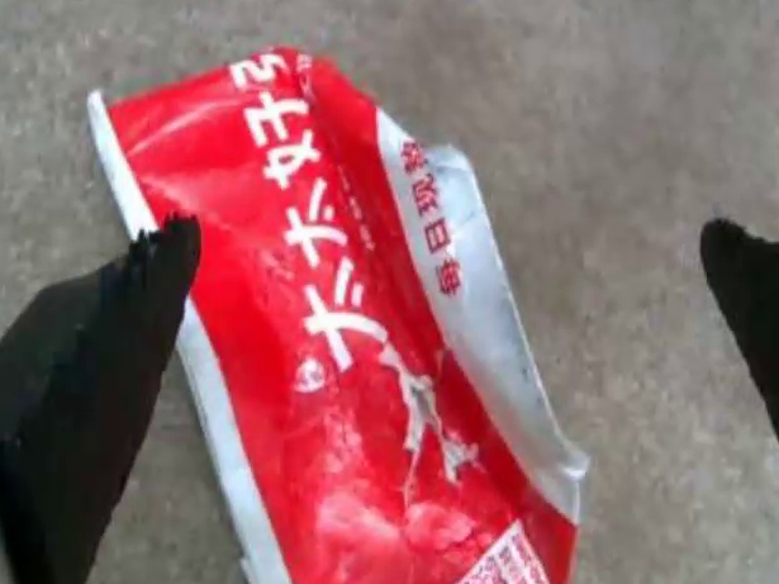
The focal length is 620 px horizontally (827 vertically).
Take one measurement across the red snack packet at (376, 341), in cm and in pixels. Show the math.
Real span ≈ 8.3 cm
Opposite edges: (196, 406), (512, 294)
Apparent span = √((512 − 196)² + (406 − 294)²) = 335 px
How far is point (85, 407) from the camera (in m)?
0.08
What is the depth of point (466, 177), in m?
0.15
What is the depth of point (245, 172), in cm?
17.9
